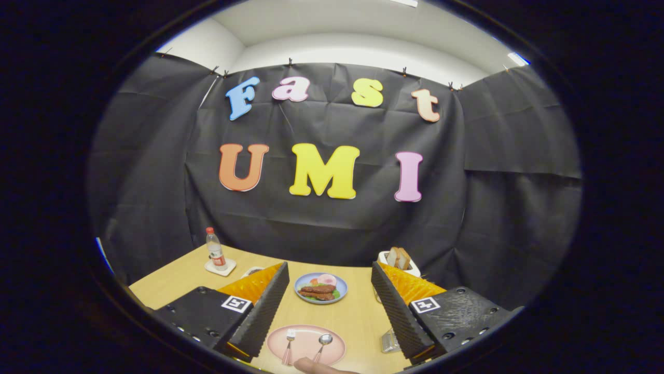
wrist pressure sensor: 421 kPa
[request] So how far away from us is the bottle at [216, 250] in this picture? [cm] Answer in a sentence.
[reply] The camera is separated from the bottle at [216, 250] by 48.3 cm.
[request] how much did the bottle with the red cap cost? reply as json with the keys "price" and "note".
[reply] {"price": null, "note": "can't tell the price from a photo"}
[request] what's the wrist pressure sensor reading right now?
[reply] the wrist pressure sensor reads 421 kPa.
[request] Tell me the distance from the viewpoint to the blue plate at [321, 287]. [cm] Answer in a sentence.
[reply] The blue plate at [321, 287] appears at a camera distance of 50.4 cm.
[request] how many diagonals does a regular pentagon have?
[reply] five diagonals
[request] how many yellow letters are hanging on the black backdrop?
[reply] there are two yellow letters on the backdrop.
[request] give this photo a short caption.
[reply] gripper reaching over a table set for a meal
